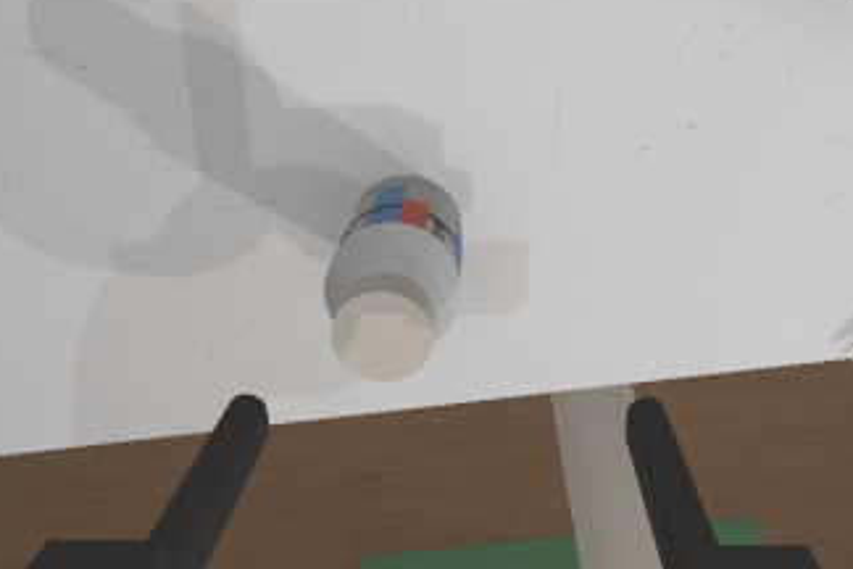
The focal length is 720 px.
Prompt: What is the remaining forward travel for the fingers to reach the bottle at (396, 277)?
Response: roughly 1.9 in

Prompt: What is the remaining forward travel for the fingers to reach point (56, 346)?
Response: roughly 5.0 in

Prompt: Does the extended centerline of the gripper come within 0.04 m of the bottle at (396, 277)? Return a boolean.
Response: true

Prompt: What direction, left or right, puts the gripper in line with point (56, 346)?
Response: left

